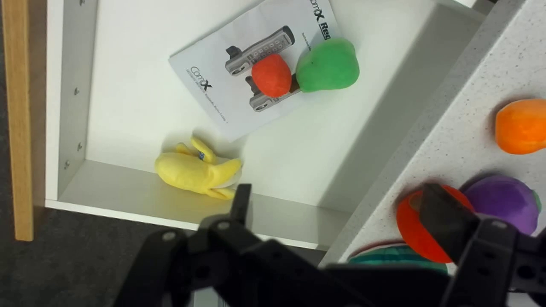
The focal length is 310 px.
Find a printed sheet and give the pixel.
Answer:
[213, 72]

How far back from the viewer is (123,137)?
435 mm

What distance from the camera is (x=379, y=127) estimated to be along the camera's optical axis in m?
0.489

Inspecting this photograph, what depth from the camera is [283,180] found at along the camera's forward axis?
0.521 metres

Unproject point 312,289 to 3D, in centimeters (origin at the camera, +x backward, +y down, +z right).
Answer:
(-7.7, 3.3, 0.9)

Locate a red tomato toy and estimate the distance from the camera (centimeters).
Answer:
[412, 226], 34.5 centimeters

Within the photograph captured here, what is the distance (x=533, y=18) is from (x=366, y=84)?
0.200 m

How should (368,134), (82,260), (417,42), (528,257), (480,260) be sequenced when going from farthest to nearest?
(82,260) → (368,134) → (417,42) → (528,257) → (480,260)

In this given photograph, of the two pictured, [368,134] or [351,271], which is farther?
[368,134]

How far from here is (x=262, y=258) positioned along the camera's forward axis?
0.090 m

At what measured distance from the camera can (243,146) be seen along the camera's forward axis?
0.472 metres

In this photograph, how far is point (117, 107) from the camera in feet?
1.351

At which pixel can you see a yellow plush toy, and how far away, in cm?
(191,170), 42.7 cm

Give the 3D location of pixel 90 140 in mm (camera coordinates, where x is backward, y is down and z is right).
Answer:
(-428, -19, -251)

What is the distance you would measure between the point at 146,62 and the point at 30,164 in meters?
0.167

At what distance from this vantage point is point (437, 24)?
40.5cm

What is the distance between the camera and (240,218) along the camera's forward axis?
0.126 meters

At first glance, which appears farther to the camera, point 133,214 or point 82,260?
point 82,260

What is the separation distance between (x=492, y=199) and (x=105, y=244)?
1649 mm

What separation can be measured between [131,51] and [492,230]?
15.52 inches
